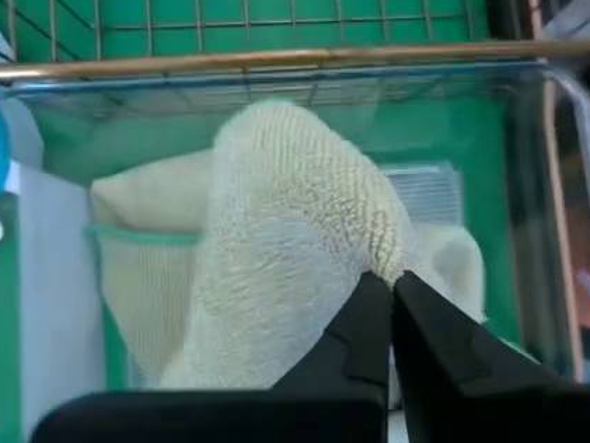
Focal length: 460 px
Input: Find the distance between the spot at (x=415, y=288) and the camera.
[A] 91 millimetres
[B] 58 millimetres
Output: A
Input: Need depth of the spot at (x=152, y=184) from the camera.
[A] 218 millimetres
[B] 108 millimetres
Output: A
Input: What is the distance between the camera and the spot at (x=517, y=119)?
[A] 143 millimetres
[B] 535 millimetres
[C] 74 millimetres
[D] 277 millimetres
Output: D
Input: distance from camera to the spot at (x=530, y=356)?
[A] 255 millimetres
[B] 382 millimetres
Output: A
